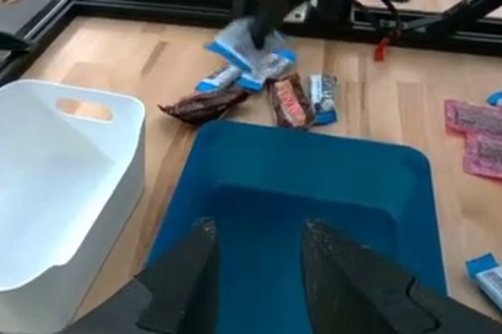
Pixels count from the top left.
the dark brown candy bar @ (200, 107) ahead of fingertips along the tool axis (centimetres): 38
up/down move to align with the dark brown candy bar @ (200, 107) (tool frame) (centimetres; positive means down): 6
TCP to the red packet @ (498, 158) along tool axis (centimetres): 33
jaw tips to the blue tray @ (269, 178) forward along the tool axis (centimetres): 29
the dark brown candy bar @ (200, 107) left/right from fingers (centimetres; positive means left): 3
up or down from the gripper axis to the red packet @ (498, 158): down
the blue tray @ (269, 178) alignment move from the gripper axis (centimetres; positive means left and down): [-3, 11]
